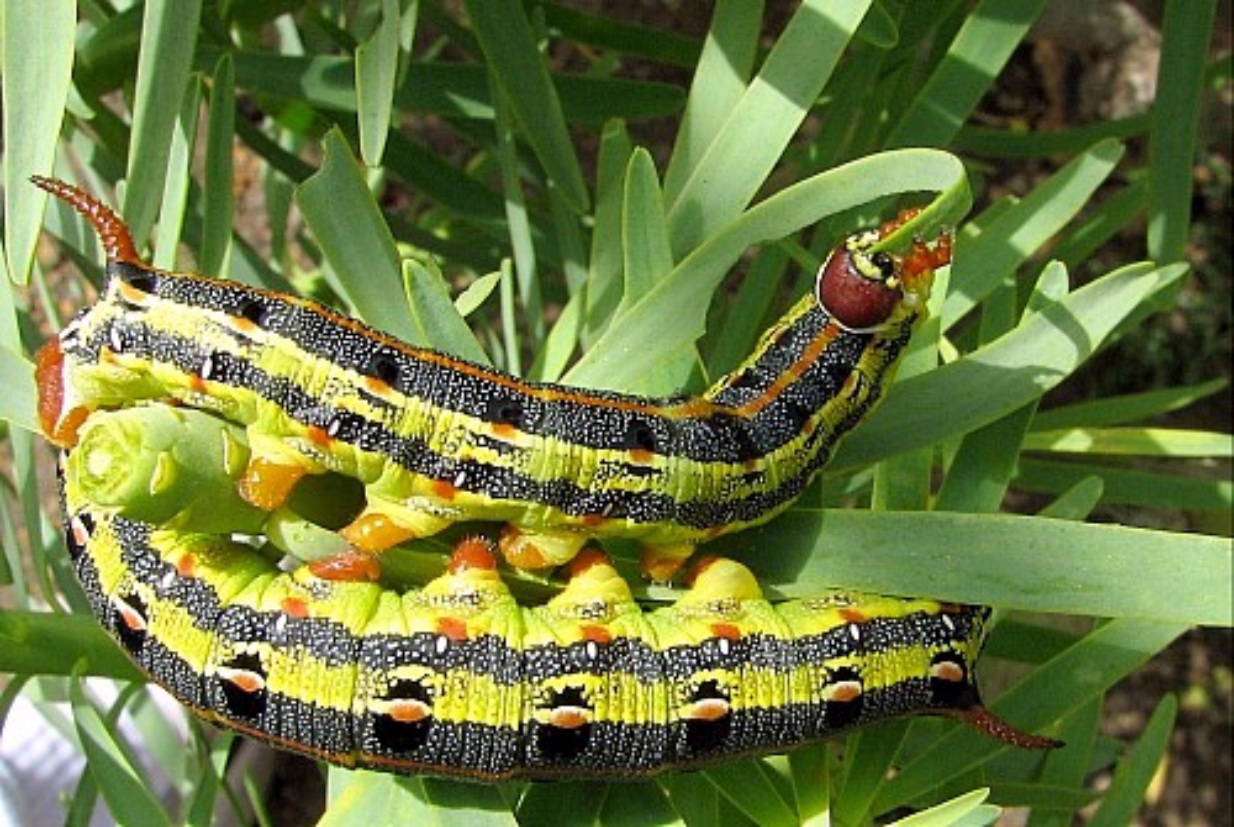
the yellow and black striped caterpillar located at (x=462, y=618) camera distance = 15 cm
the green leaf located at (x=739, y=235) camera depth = 15 cm
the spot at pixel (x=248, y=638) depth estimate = 15 cm
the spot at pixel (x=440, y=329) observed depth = 15 cm
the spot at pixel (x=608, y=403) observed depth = 15 cm
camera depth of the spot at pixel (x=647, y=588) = 16 cm
